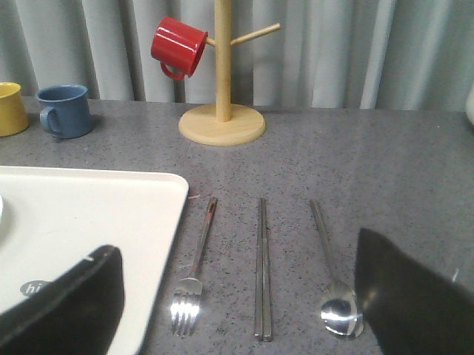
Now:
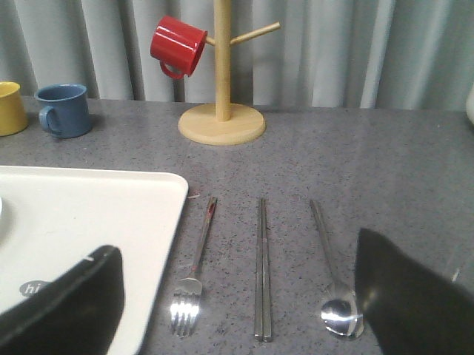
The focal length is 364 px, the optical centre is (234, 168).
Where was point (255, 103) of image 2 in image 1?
[255, 104]
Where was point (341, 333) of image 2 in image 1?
[341, 333]
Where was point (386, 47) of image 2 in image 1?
[386, 48]
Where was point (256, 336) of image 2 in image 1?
[256, 335]
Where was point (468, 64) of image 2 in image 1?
[468, 65]
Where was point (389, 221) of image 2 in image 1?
[389, 221]
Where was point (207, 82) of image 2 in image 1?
[208, 83]
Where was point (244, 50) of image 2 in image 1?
[244, 51]
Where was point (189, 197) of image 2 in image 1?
[189, 197]
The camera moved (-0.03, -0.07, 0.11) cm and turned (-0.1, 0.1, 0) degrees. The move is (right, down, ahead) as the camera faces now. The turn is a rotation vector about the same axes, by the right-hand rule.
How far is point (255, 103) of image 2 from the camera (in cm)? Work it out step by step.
In image 1: (255, 104)
Lens distortion: small
Corrected for the turn = (255, 104) rotated by (0.1, -0.1, 0) degrees = (254, 103)
Disparity in x = 254 - 255 = -1 px, too small to triangulate
Estimated depth ≈ 71.6 cm
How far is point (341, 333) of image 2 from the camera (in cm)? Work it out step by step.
In image 1: (341, 333)
Lens distortion: small
Corrected for the turn = (341, 333) rotated by (0.1, -0.1, 0) degrees = (340, 332)
Disparity in x = 340 - 341 = -1 px, too small to triangulate
Estimated depth ≈ 30.2 cm
